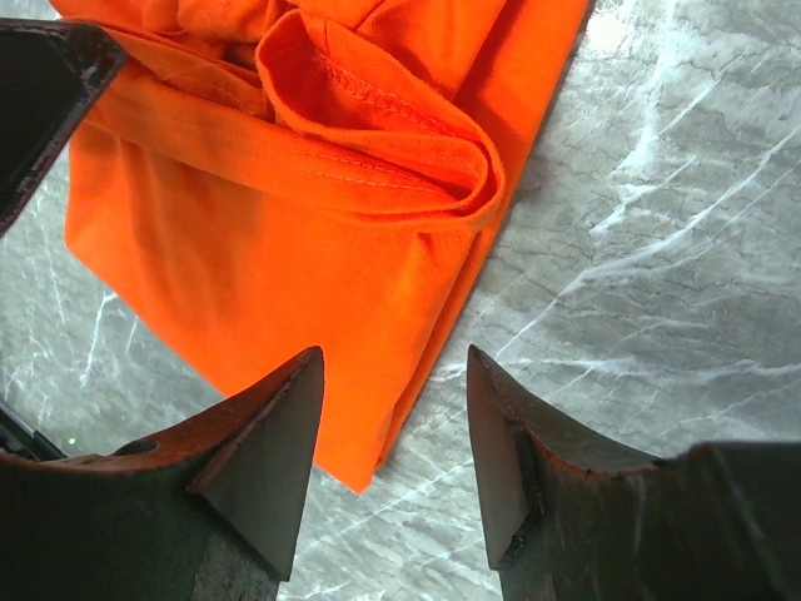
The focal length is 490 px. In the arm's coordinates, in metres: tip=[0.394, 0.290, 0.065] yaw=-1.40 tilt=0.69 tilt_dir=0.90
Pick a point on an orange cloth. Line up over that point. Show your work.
Orange cloth: pixel (295, 174)
Going straight down, the gripper lands at: (454, 308)
Offset right in the picture ≈ -0.051 m
Offset up in the picture ≈ 0.049 m
Picture right, in the arm's axes = (cos(yaw), sin(yaw)) = (cos(-1.40), sin(-1.40)) = (0.170, -0.985)
Picture up, in the arm's axes = (-sin(yaw), cos(yaw)) = (0.985, 0.170)
Move = offset right · picture right + offset up · picture up = -0.051 · (0.170, -0.985) + 0.049 · (0.985, 0.170) = (0.040, 0.059) m
Goal = tip + move = (0.394, 0.290) + (0.040, 0.059) = (0.434, 0.349) m
Length of the move = √(0.040² + 0.059²) = 0.071 m
Already lined up (within 0.02 m)? 0.071 ≥ 0.02, so no
